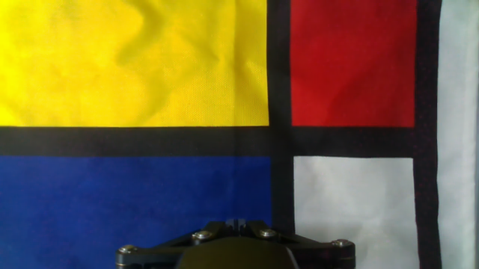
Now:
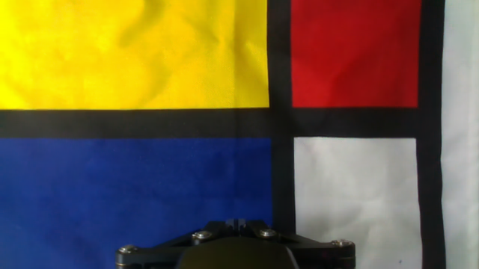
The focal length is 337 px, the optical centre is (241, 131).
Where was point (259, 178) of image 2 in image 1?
[258, 196]
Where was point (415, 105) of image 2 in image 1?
[412, 125]
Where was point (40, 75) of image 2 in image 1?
[35, 91]
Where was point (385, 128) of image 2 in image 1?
[382, 148]
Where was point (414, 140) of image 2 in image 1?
[411, 159]
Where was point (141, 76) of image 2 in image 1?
[140, 93]
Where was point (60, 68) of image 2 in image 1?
[57, 84]
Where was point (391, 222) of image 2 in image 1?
[389, 240]
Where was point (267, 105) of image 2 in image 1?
[267, 124]
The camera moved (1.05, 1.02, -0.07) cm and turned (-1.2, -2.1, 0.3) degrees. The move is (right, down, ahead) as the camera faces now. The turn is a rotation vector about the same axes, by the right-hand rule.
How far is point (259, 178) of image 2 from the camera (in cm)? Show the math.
In image 1: (258, 196)
Lens distortion: small
Without the rotation = (258, 196) rotated by (1.2, 2.1, -0.3) degrees = (271, 189)
Shift in x = 271 − 259 = 12 px
Pixels from centre = 271 − 241 = 30 px
Depth = (focal length × move right − pixels from centre × move ahead) / shift = (337 × 1.05 − 30 × (-0.07)) / 12 = (353.85 − (-2.1)) / 12 = 355.95 / 12 = 29.7 cm
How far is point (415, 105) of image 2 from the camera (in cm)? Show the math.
In image 1: (412, 125)
Lens distortion: small
Without the rotation = (412, 125) rotated by (1.2, 2.1, -0.3) degrees = (428, 117)
Shift in x = 428 − 415 = 13 px
Pixels from centre = 428 − 241 = 187 px
Depth = (focal length × move right − pixels from centre × move ahead) / shift = (337 × 1.05 − 187 × (-0.07)) / 13 = (353.85 − (-13.09)) / 13 = 366.94 / 13 = 28.2 cm
